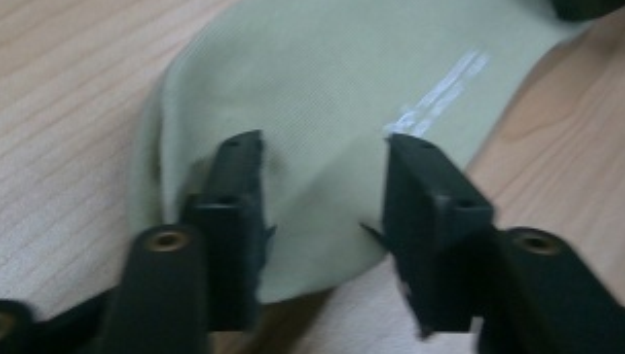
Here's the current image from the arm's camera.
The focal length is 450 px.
Q1. Between the sock located at x=342, y=64 and the surface at x=299, y=239, what's closest to the camera?
A1. The surface at x=299, y=239, by the look of it.

Q2. How far does the camera sit from the surface at x=494, y=19? Roughly is fine.
A2. Roughly 16 centimeters.

Q3. Can you tell me whether the surface at x=42, y=198 or the surface at x=613, y=9 is closer to the camera?
A3. It's the surface at x=42, y=198.

